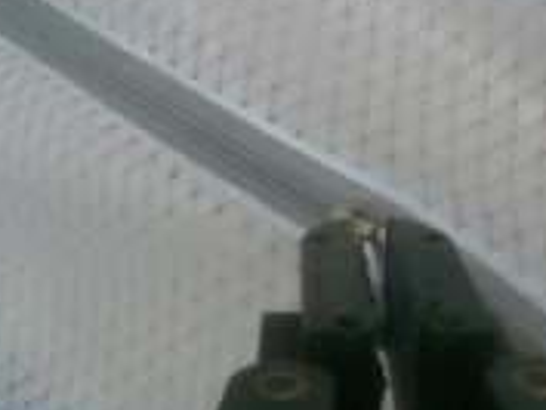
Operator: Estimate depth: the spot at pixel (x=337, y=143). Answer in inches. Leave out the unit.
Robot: 6.6
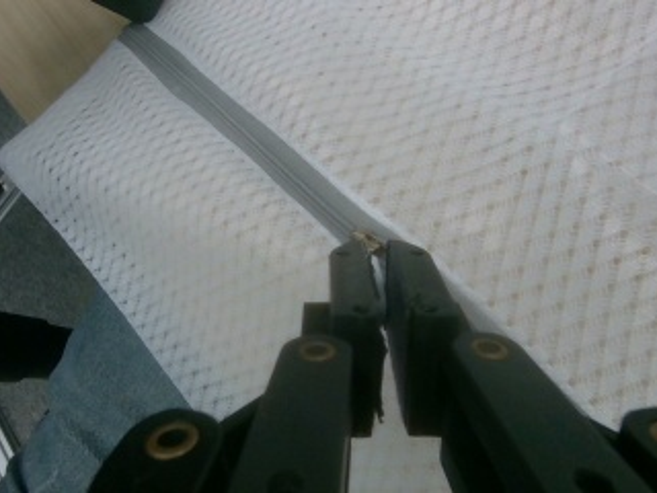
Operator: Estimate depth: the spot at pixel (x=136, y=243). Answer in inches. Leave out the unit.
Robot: 7.6
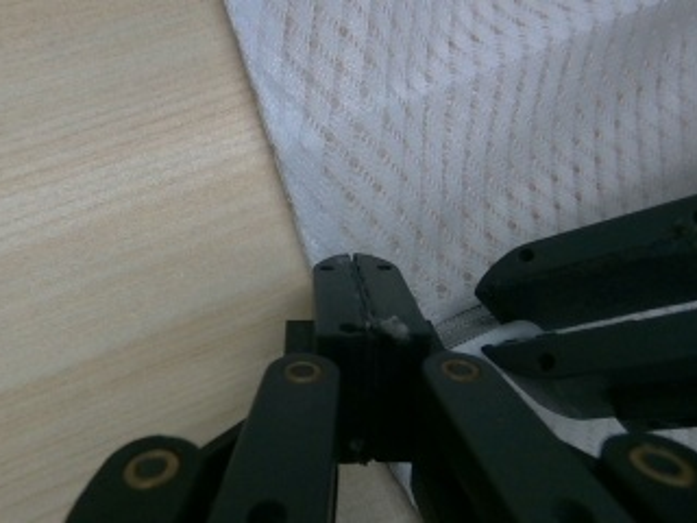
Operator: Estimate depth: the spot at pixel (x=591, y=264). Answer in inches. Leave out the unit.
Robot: 4.5
